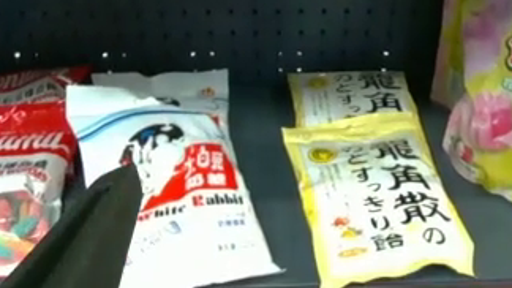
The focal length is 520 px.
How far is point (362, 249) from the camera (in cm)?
37.1
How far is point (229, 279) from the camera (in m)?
0.356
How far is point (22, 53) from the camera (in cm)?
51.6
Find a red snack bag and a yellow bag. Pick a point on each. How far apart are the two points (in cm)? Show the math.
Red snack bag: pixel (8, 144), depth ≈ 41.9 cm
Yellow bag: pixel (380, 212), depth ≈ 39.8 cm
Difference across the image ≈ 30.0 cm
Depth difference = 41.9 − 39.8 = 2.1 cm
Total distance = √(difference across the image² + depth difference²) = √(30.0² + 2.1²) = 30.1 cm
